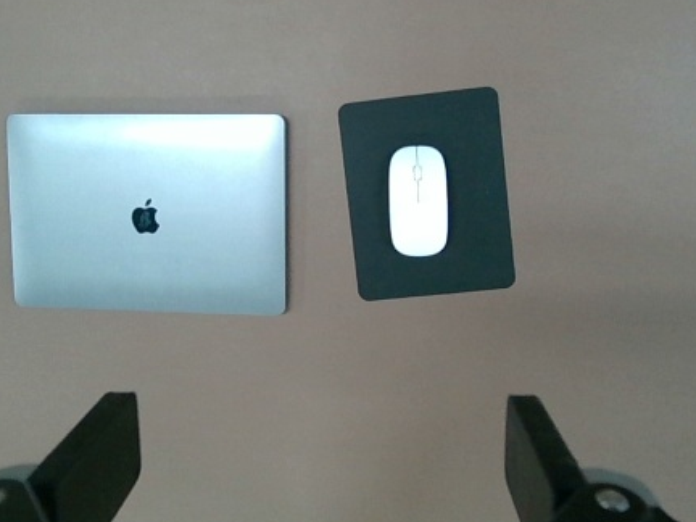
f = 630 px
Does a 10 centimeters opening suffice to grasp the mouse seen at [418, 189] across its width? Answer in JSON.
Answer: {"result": true}
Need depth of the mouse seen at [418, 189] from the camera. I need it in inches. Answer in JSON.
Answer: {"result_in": 24.9}
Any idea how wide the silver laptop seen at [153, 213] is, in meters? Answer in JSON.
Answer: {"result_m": 0.209}
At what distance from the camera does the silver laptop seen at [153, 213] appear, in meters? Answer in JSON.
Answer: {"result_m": 0.663}
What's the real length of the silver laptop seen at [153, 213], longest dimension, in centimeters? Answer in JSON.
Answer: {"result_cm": 30.4}
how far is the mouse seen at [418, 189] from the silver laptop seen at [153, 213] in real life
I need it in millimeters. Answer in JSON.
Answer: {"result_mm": 281}
